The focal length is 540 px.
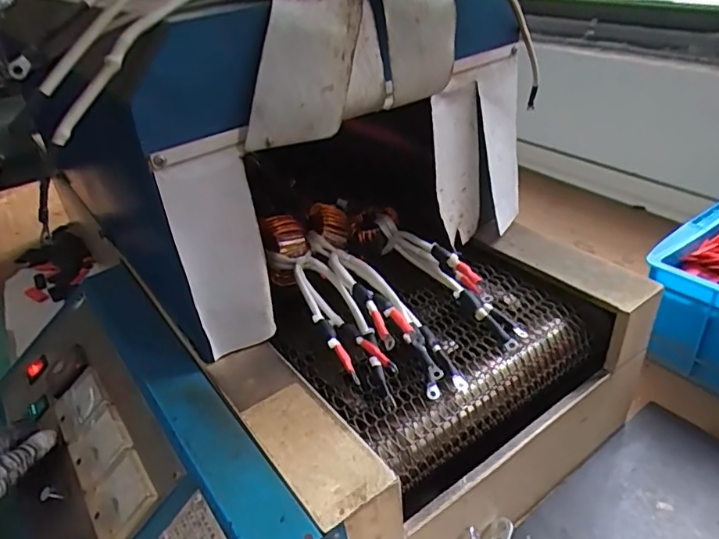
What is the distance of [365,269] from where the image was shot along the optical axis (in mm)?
639

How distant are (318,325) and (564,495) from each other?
1.186 feet

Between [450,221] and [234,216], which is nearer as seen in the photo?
[234,216]

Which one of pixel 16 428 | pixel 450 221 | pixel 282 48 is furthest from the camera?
pixel 450 221

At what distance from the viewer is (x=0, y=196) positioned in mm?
1401

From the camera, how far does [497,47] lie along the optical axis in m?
0.619

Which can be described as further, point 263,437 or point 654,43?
point 654,43

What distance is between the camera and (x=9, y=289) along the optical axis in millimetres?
1095

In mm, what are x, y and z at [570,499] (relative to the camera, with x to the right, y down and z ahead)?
(248, 270, 631)

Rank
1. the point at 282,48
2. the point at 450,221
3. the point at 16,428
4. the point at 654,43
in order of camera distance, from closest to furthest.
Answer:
the point at 282,48, the point at 16,428, the point at 450,221, the point at 654,43

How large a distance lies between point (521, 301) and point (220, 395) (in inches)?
14.01

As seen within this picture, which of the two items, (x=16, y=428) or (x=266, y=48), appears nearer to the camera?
(x=266, y=48)

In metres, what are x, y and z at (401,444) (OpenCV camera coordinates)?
(0.038, 0.160, 0.491)

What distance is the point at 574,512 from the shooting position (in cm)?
61.7

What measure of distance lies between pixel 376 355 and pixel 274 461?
0.457 feet

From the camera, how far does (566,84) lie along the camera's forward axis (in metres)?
1.195

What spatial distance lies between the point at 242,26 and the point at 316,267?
269 millimetres

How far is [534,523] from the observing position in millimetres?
606

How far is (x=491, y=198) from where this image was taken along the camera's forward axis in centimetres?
68.3

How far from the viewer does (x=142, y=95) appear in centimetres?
49.4

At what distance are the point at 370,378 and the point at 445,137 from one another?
28.6 cm

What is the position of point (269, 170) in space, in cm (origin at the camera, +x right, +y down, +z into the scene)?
(-13.4, -14.6, 79.5)

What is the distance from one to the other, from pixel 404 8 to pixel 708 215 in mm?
613
